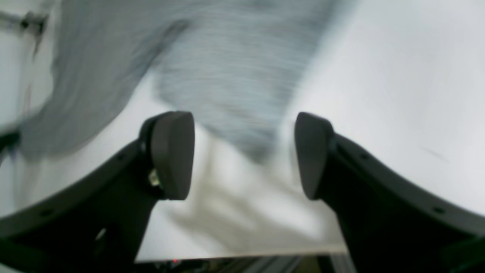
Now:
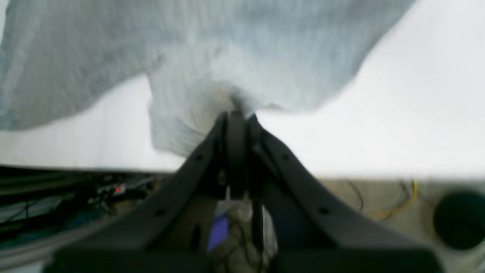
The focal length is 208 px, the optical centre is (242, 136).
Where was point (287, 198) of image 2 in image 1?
on the gripper
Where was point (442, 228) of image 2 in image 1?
out of view
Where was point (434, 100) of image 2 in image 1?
out of view
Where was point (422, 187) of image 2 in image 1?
out of view
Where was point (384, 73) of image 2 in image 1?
[447, 142]
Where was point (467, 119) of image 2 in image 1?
out of view
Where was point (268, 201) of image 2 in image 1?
on the gripper
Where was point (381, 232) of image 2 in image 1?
on the gripper
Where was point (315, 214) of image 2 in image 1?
on the gripper
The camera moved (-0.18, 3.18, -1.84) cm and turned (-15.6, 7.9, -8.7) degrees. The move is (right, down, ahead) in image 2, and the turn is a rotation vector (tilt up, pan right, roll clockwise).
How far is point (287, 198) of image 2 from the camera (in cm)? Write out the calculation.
Match in image 1: it moves with the camera, so can't triangulate
Estimated depth ~ 7.0 cm
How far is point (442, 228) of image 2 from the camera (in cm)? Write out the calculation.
Match in image 1: out of view, so can't triangulate
Estimated depth ~ 70.7 cm
